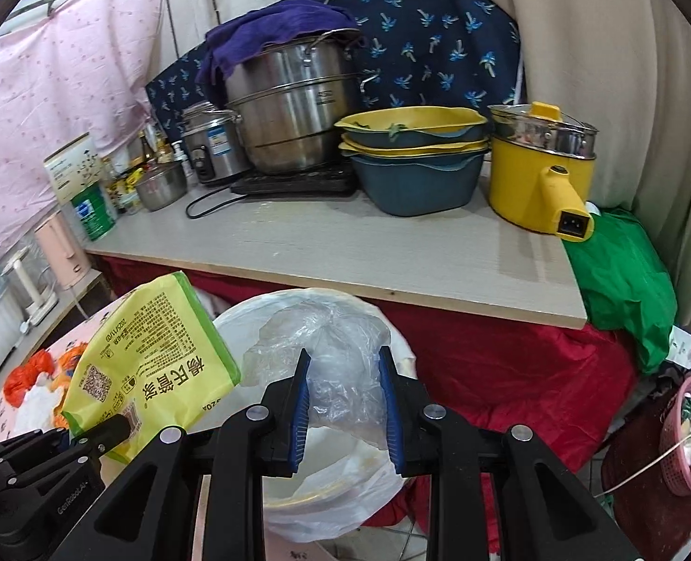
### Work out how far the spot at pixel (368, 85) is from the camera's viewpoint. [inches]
27.4 in

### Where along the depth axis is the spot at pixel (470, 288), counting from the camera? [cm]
28.3 cm

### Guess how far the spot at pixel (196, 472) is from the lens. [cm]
5.9 cm

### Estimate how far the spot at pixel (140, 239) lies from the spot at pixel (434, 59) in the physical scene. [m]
0.850 m

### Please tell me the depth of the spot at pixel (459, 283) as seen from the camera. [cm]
29.1 cm

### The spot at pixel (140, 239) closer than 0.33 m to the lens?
no

